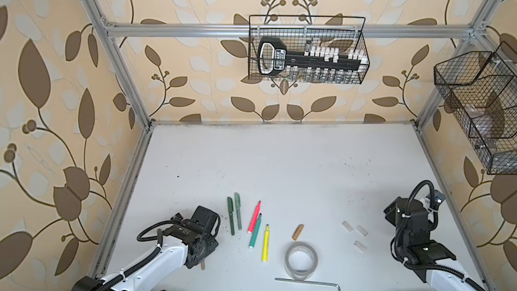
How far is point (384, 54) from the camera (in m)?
1.02
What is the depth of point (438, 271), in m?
0.56
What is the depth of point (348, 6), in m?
0.88
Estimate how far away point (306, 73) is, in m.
0.88
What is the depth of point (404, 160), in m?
1.10
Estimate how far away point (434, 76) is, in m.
0.89
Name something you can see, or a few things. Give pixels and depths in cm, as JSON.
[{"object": "black socket holder tool", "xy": [274, 58], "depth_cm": 85.2}, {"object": "clear tape roll", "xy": [301, 260], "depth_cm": 86.3}, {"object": "metal hex key", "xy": [311, 282], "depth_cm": 82.5}]
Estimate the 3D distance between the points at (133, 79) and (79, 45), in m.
0.26
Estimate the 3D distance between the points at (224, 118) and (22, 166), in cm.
72.6
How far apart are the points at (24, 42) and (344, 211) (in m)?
0.97
